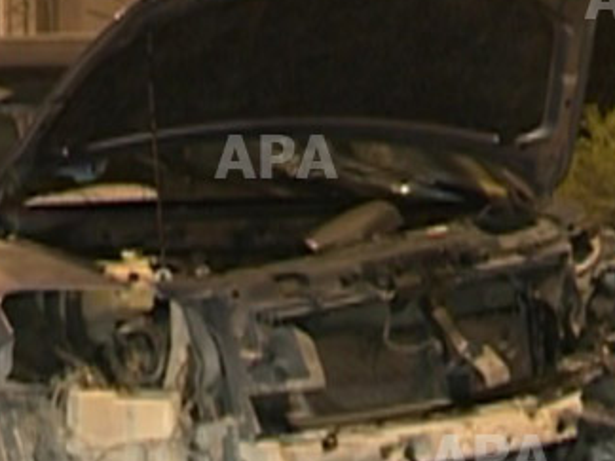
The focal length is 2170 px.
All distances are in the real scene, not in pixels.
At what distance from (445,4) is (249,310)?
128 centimetres

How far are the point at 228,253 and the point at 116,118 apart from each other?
1.91 ft

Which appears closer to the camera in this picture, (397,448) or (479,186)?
(397,448)

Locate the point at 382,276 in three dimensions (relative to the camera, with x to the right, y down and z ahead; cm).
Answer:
(22, 13, 633)

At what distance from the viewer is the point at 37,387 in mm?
6275

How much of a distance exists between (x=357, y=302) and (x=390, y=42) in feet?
3.41

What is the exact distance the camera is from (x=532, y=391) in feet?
21.2

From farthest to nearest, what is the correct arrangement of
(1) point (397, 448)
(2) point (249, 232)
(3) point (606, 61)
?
(3) point (606, 61) → (2) point (249, 232) → (1) point (397, 448)

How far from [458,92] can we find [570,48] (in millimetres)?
429

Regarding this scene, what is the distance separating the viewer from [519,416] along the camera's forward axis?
20.5 ft

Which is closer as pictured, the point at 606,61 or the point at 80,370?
the point at 80,370

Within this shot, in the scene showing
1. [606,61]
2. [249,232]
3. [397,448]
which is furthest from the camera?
[606,61]

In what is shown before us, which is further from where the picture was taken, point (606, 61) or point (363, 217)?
point (606, 61)

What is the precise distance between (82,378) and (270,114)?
1342 mm

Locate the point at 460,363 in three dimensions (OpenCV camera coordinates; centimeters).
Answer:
(46, 40, 645)

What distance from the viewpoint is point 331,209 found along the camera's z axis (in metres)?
7.45

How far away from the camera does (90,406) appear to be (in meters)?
6.15

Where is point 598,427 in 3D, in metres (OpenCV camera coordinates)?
(0.86, 0.58, 6.35)

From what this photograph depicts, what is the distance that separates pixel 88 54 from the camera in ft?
20.9

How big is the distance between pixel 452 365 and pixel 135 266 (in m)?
0.99

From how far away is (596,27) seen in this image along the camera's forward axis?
711cm

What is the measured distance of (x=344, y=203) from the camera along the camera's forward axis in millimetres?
7508

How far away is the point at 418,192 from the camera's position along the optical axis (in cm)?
758
